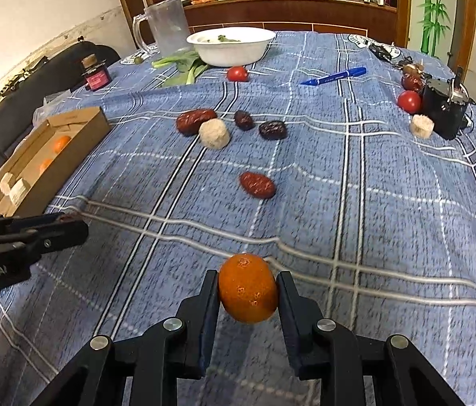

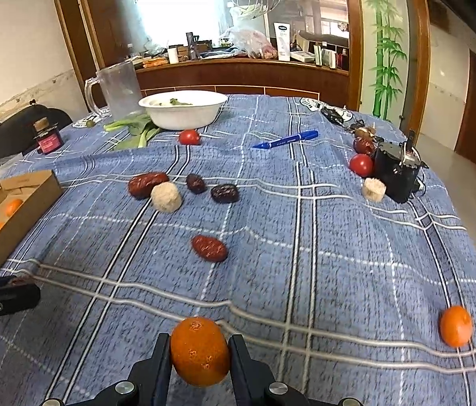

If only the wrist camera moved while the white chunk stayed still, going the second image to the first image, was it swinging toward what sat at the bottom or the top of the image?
The bottom
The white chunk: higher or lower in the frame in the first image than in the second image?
Higher
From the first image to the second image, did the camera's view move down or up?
Up
